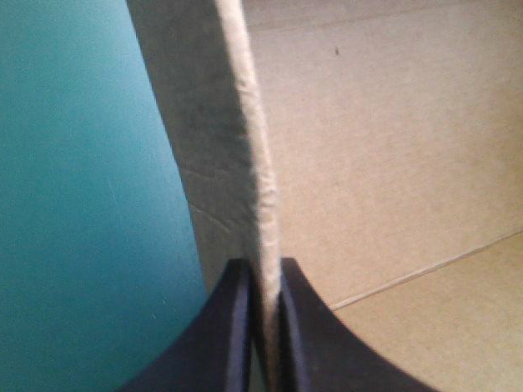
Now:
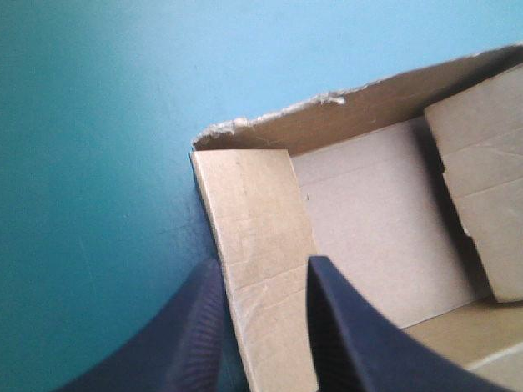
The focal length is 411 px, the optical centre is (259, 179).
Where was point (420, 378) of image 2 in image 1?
on the gripper
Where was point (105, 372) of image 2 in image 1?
on the gripper
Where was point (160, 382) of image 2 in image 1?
on the gripper
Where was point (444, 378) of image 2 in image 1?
on the gripper
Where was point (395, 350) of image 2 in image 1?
on the gripper
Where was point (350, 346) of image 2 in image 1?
on the gripper
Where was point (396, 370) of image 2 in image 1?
on the gripper
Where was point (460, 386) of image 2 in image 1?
on the gripper
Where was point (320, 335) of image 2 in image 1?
on the gripper
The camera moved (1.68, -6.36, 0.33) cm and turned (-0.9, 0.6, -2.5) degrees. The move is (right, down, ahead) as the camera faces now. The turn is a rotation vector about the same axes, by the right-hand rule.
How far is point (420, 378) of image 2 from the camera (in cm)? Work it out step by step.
In image 1: it moves with the camera, so can't triangulate
Estimated depth ~ 6.2 cm
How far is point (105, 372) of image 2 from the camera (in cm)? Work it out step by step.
In image 1: it moves with the camera, so can't triangulate
Estimated depth ~ 6.7 cm
